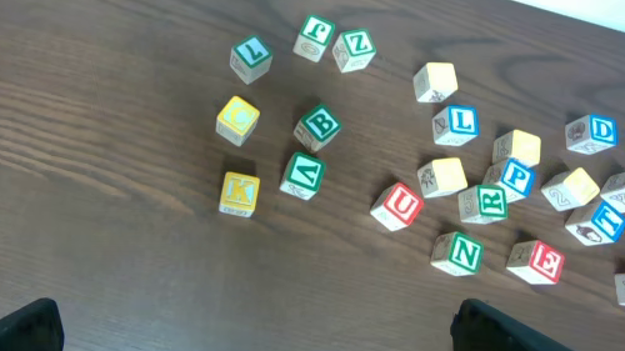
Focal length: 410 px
| the red-lettered block near (535, 261) horizontal side vs hand | right |
| left/right shift for the blue-lettered block near (455, 123) | 197 mm to the right |
| remaining fingertip advance to the blue-lettered block near (455, 123) | 311 mm |
